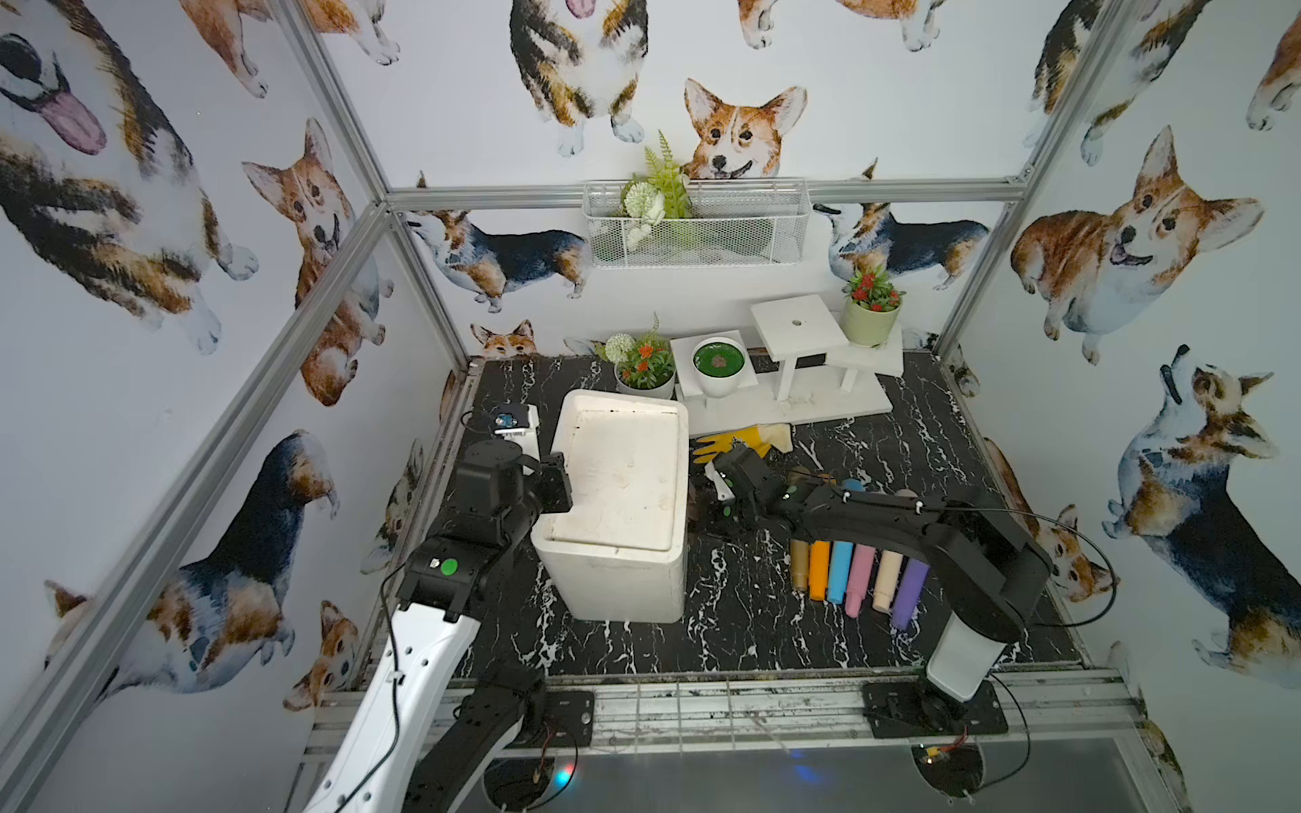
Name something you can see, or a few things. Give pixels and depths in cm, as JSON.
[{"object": "white plastic drawer cabinet", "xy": [619, 554], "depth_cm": 64.8}, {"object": "white tiered display stand", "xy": [820, 375], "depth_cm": 116.5}, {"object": "white pot green moss", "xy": [719, 362], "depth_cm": 91.4}, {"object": "green fern white flower", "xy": [661, 194], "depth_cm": 82.6}, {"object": "white pot orange flowers", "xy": [644, 362], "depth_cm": 98.1}, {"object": "green pot red flowers", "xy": [871, 305], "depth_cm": 97.5}]
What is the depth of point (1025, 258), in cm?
98.8
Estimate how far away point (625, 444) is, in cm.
78.2
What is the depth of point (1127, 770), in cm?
71.6
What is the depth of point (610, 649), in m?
0.820
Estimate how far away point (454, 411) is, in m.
1.184
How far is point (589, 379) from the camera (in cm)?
119.9
